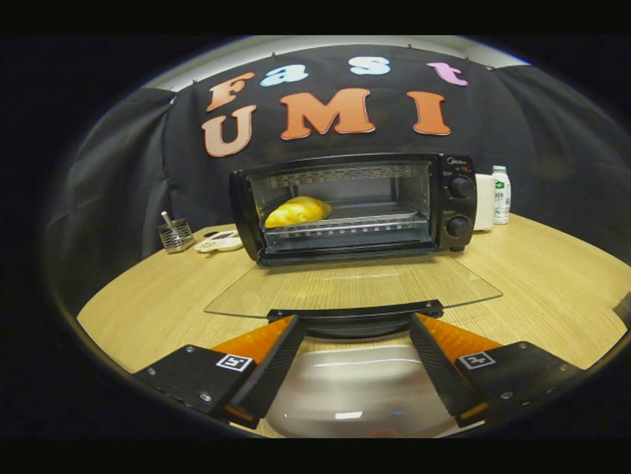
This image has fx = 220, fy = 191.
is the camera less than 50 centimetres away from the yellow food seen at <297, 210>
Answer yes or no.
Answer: yes
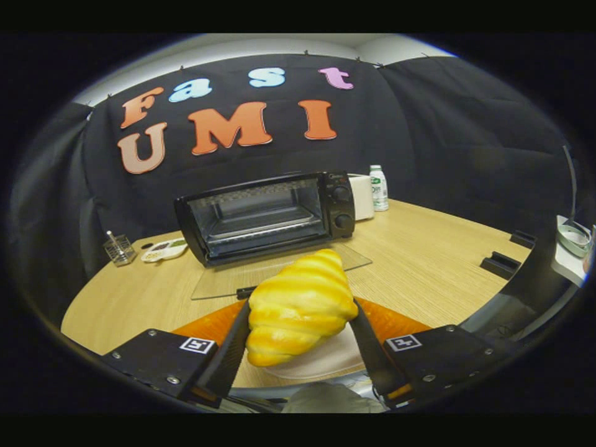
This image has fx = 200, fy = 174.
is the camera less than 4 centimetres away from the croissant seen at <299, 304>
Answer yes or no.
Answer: no
